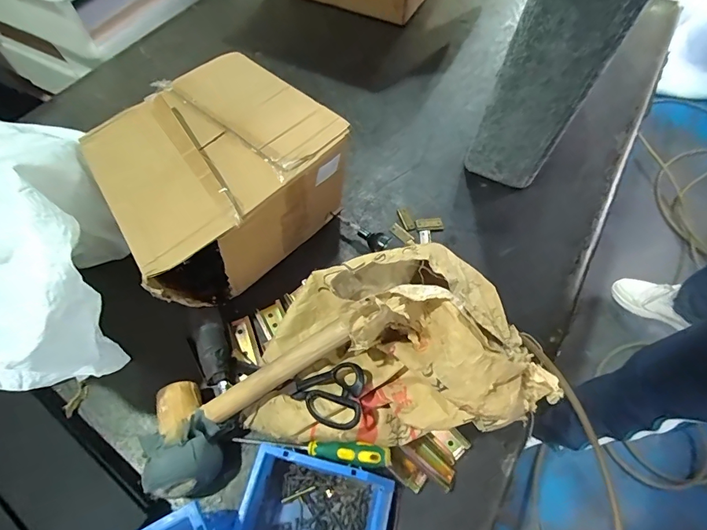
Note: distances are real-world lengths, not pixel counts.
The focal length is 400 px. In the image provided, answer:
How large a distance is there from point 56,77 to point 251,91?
3.078 feet

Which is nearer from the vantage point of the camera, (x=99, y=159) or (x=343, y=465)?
(x=343, y=465)

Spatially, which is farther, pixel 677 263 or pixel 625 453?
pixel 677 263

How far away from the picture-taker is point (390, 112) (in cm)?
93.6

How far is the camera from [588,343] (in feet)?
3.86

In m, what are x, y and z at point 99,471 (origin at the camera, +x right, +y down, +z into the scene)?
(-0.343, 0.279, 0.538)

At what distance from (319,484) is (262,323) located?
0.26 meters

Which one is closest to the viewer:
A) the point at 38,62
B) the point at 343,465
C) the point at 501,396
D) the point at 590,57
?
the point at 501,396

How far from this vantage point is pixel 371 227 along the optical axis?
0.76 metres

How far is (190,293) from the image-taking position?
60.9 cm

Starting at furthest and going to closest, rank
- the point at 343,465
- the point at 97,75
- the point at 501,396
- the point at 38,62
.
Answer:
the point at 38,62 → the point at 97,75 → the point at 343,465 → the point at 501,396

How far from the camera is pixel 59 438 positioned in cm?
54.6

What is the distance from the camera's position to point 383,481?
52.3cm

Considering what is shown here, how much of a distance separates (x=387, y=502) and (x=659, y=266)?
47.81 inches

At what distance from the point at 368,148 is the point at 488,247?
0.33 m

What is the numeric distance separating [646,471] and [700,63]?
5.365 ft

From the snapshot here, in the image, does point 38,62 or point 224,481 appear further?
point 38,62

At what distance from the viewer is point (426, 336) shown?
47.1 centimetres

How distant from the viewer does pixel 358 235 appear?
2.432ft

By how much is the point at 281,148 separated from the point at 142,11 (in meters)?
0.87

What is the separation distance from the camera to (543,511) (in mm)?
952

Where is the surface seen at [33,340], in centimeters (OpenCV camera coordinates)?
(-32.8, 7.7, 40.8)

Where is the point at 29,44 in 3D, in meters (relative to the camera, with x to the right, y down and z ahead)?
(-0.902, -0.614, 1.107)
